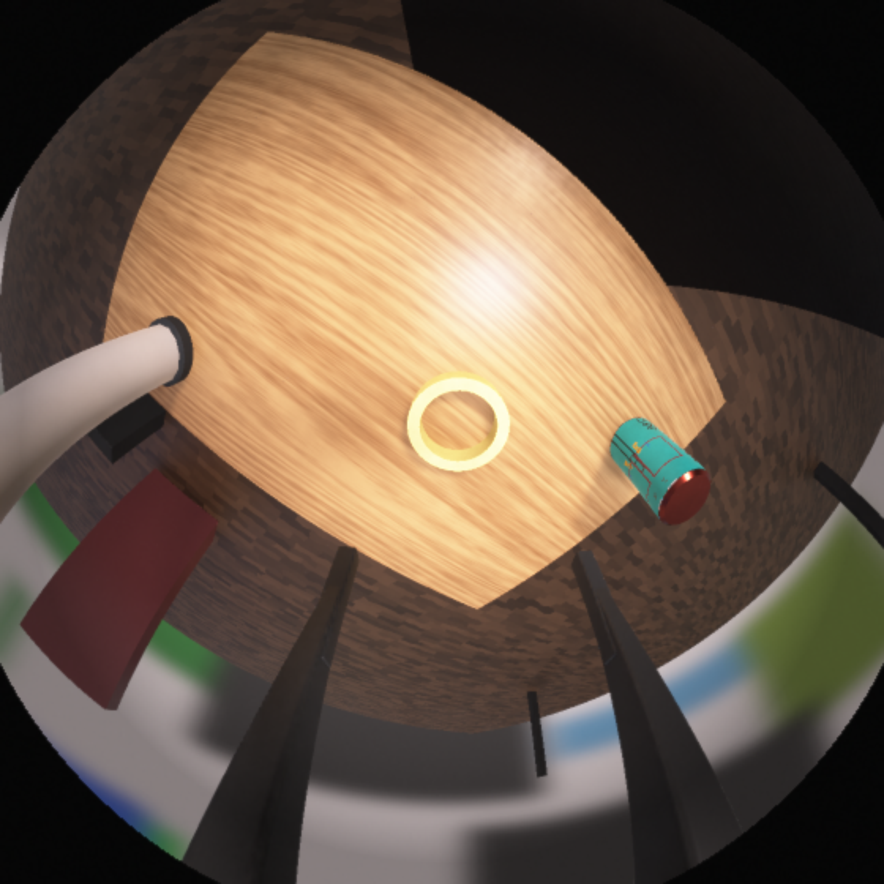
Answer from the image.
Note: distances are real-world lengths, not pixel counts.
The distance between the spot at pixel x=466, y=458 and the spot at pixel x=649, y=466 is 18.7 centimetres.
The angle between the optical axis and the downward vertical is 28 deg.
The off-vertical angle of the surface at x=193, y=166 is 90 deg.
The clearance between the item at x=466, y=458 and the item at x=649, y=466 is 13.3 centimetres.
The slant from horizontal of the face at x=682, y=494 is 1 deg.
